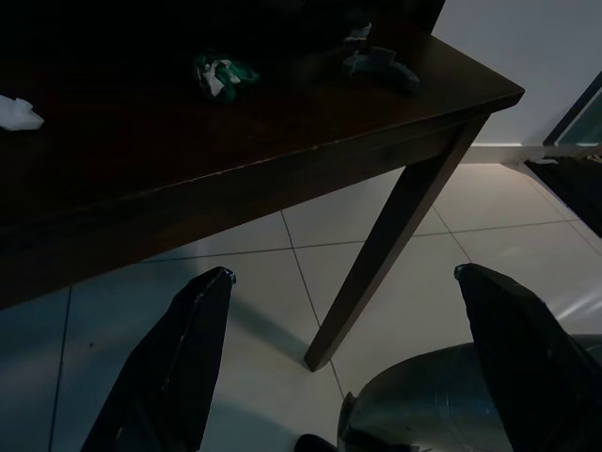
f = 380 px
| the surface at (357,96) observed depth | 32.6 centimeters |
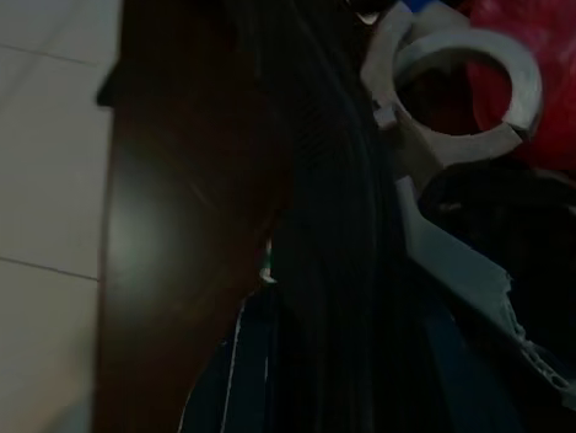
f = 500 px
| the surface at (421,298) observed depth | 8.0 centimeters |
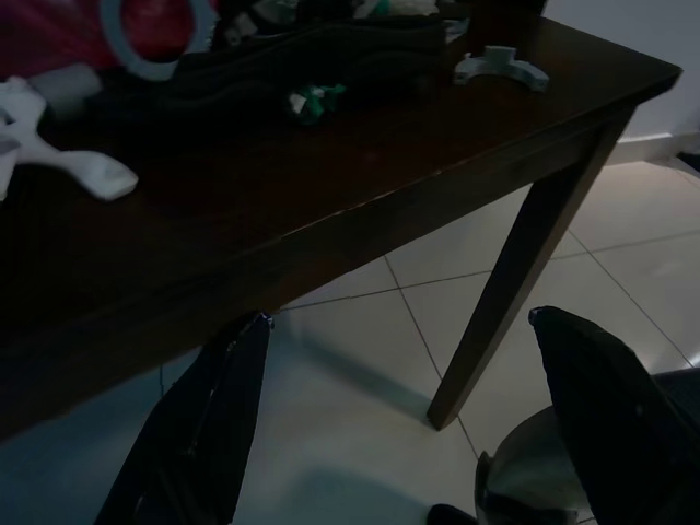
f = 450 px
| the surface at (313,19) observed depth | 31.8 centimeters |
